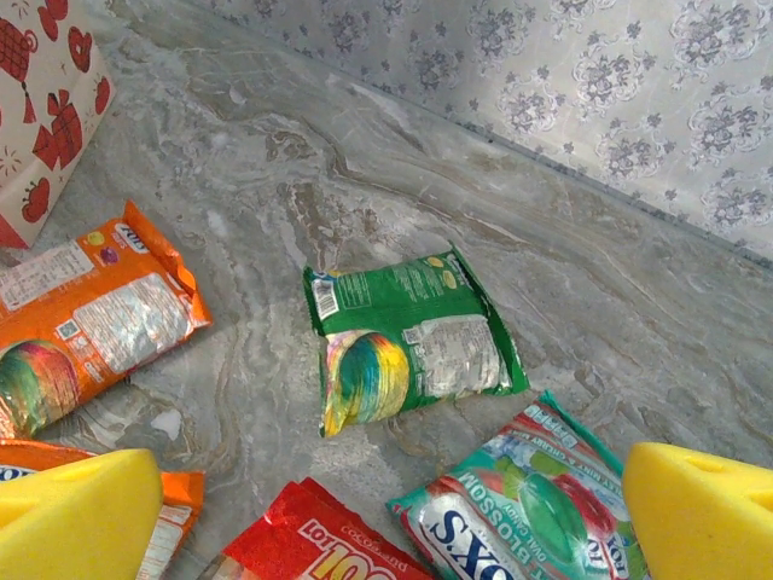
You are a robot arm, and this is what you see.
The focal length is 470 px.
To tow the teal-white packet at (533, 509) farther from the green packet at (411, 344), which way should the robot drag it, right or left?
Answer: right
If the image were rotated 180 degrees, which side of the red packet at (314, 544) would the teal-white packet at (533, 509) be on, right or left?
Answer: left
